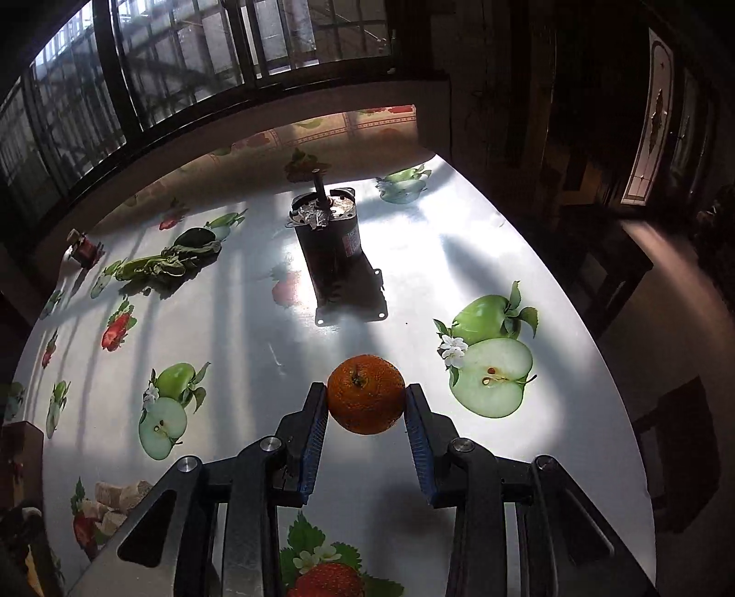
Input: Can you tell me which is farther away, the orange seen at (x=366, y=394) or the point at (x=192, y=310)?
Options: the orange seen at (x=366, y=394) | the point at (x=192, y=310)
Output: the point at (x=192, y=310)
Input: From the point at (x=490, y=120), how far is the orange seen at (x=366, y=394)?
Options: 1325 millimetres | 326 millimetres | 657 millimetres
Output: 1325 millimetres
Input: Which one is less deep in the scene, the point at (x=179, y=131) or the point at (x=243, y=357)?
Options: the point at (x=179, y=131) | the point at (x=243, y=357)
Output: the point at (x=243, y=357)
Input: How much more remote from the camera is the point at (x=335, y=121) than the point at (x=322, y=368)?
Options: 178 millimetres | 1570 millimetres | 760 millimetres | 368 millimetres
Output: 178 millimetres
